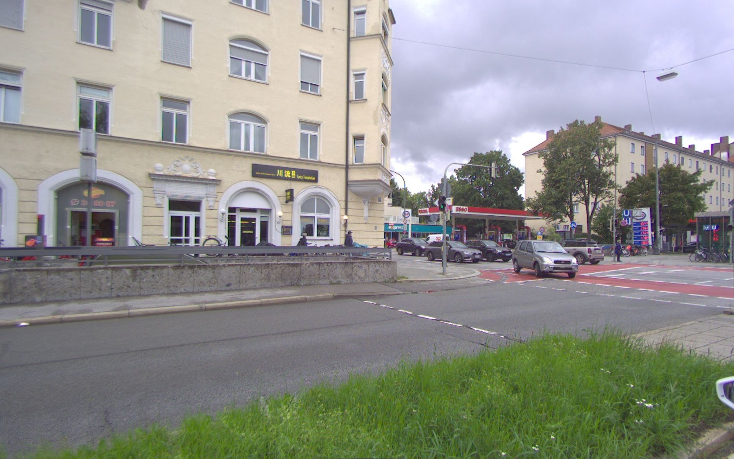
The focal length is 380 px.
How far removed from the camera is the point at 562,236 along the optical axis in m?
43.3

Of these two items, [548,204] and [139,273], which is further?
[548,204]

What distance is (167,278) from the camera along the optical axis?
9.45m

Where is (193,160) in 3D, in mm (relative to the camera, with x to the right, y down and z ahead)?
(-8121, -3158, 17350)

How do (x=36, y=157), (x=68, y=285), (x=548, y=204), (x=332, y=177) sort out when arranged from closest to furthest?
(x=68, y=285) → (x=36, y=157) → (x=332, y=177) → (x=548, y=204)

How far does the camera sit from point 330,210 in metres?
21.0

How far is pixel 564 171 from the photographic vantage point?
3849cm

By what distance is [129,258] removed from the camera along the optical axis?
9309 mm

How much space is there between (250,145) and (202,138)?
223 centimetres

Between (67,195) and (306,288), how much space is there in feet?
39.3

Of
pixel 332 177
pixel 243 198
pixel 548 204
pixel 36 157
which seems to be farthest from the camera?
pixel 548 204

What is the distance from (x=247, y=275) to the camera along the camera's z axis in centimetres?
1047

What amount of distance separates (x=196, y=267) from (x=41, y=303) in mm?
3098

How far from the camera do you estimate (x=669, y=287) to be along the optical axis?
11.8 metres

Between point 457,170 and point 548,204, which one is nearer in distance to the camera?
point 548,204

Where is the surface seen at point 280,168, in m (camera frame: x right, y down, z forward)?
(-4.62, -3.13, 19.33)

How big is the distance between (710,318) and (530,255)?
9738mm

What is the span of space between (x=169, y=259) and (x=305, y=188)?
10.9m

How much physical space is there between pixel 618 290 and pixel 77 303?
13965 mm

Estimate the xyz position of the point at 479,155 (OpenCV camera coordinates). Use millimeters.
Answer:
(21924, -14568, 74807)

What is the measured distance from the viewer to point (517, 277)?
14365 mm

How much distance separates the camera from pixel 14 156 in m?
14.2

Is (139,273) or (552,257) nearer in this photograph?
(139,273)
